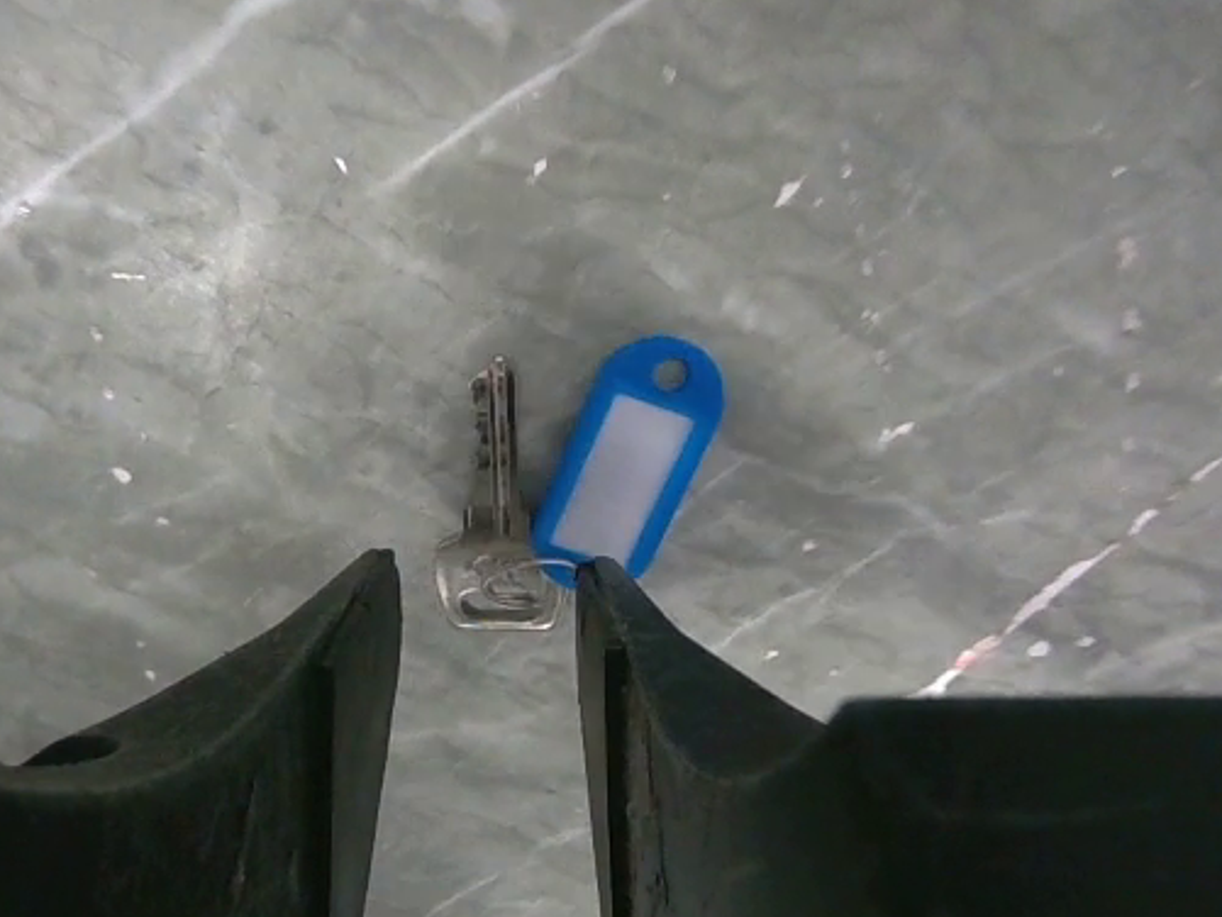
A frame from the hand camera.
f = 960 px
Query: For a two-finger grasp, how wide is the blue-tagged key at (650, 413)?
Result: 2.2 cm
